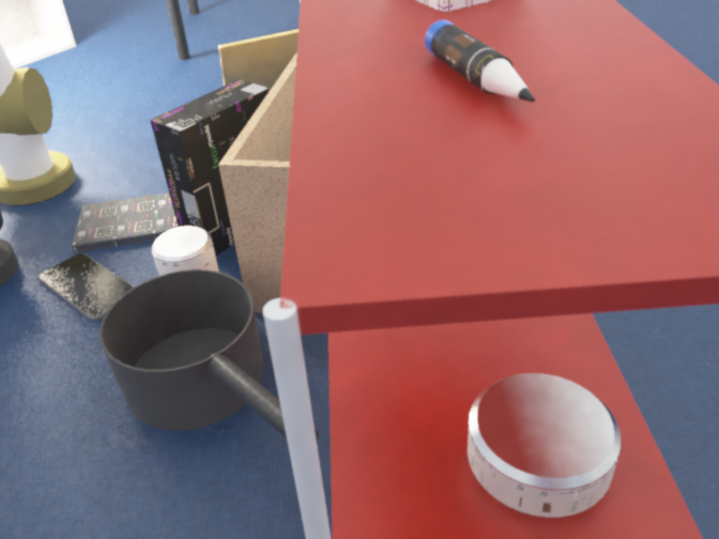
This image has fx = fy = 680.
<question>If I'm looking through this camera, how far away is the book at x=123, y=222?
1. 63.4 centimetres
2. 176.9 centimetres
3. 105.9 centimetres</question>
<answer>3. 105.9 centimetres</answer>
<question>If I'm looking through this camera, how far away is the pot at x=184, y=336?
1. 85.4 centimetres
2. 12.5 centimetres
3. 45.0 centimetres
4. 23.8 centimetres</question>
<answer>1. 85.4 centimetres</answer>
<question>If I'm looking through this camera, how far away is the marker at x=475, y=61?
1. 69.8 centimetres
2. 47.6 centimetres
3. 102.5 centimetres
4. 32.4 centimetres</question>
<answer>4. 32.4 centimetres</answer>
<question>If I'm looking through this camera, how far away is the can at x=542, y=445?
1. 38.2 centimetres
2. 140.5 centimetres
3. 73.2 centimetres</question>
<answer>1. 38.2 centimetres</answer>
<question>If I'm looking through this camera, how far away is the point at x=648, y=452?
1. 63.6 centimetres
2. 27.2 centimetres
3. 41.6 centimetres</question>
<answer>3. 41.6 centimetres</answer>
<question>If I'm looking through this camera, how far away is the point at x=142, y=341?
1. 44.3 centimetres
2. 23.8 centimetres
3. 82.5 centimetres</question>
<answer>3. 82.5 centimetres</answer>
<question>am i right that the point at x=348, y=172 is further from camera than the point at x=401, y=303
1. Yes
2. No</question>
<answer>1. Yes</answer>
<question>Tell me the distance between the camera and the point at x=434, y=434.
1. 43.5 centimetres
2. 106.5 centimetres
3. 166.7 centimetres
4. 68.1 centimetres</question>
<answer>1. 43.5 centimetres</answer>
